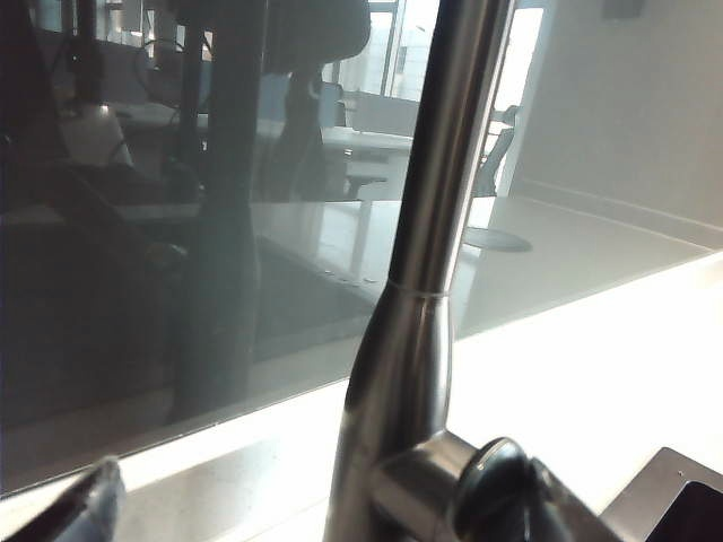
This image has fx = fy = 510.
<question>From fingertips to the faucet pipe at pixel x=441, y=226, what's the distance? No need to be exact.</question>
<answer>10 centimetres, roughly.</answer>
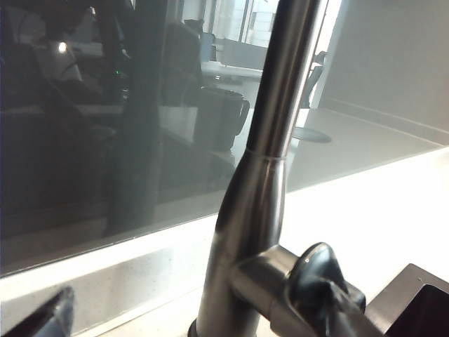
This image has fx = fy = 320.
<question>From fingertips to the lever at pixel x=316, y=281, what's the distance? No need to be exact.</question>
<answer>4 centimetres, roughly.</answer>
